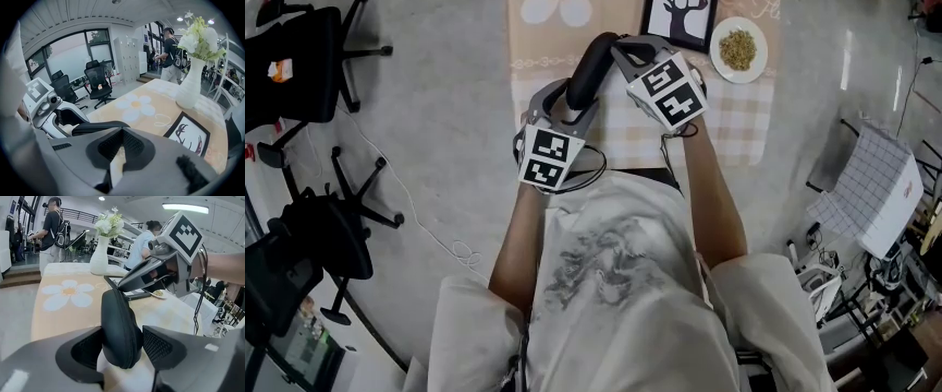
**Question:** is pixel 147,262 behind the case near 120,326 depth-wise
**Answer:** Yes

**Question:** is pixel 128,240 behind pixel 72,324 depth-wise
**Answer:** Yes

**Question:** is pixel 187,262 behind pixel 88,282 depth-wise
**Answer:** No

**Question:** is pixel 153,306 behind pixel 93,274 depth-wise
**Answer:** No

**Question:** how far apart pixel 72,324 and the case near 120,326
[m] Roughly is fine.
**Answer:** 0.11

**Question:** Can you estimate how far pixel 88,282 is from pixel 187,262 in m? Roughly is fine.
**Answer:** 0.33

